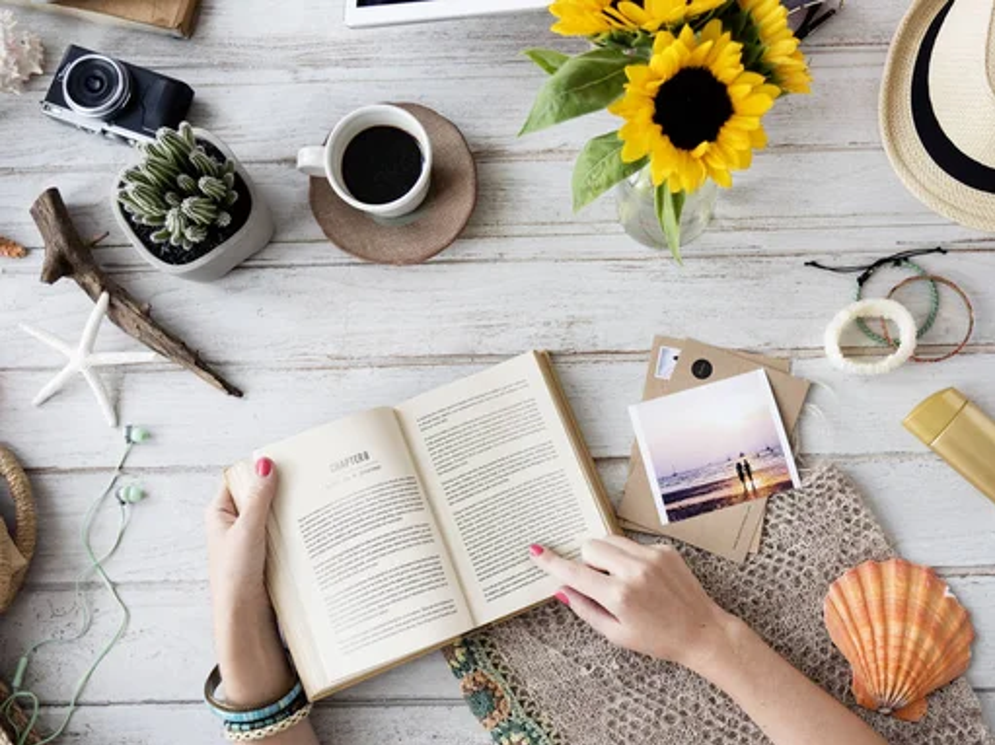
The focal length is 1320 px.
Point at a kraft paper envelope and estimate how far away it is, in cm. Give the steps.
Location: (690, 376)
Edge pixels: (690, 543), (725, 349)
Size in the image = √((725 - 690)² + (543 - 349)²) = 197 px
Actual size ≈ 15.4 cm
Depth = focal length × actual size / size in the image = 1320 × 15.4 / 197 = 103.2 cm
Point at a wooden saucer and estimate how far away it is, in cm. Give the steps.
Location: (421, 220)
Edge pixels: (337, 246), (474, 162)
Size in the image = √((474 - 337)² + (246 - 162)²) = 161 px
Actual size ≈ 12.7 cm
Depth = focal length × actual size / size in the image = 1320 × 12.7 / 161 = 104.1 cm
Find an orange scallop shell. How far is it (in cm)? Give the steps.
Location: (898, 635)
Edge pixels: (865, 563), (923, 714)
Size in the image = √((923 - 865)² + (714 - 563)²) = 162 px
Actual size ≈ 12.2 cm
Depth = focal length × actual size / size in the image = 1320 × 12.2 / 162 = 99.4 cm
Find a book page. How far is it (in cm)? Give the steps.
Location: (361, 545)
Edge pixels: (328, 425), (392, 660)
Size in the image = √((392 - 328)² + (660 - 425)²) = 244 px
Actual size ≈ 18.4 cm
Depth = focal length × actual size / size in the image = 1320 × 18.4 / 244 = 99.5 cm
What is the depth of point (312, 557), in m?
0.990
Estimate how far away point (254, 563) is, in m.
0.985
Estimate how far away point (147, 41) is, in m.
1.090
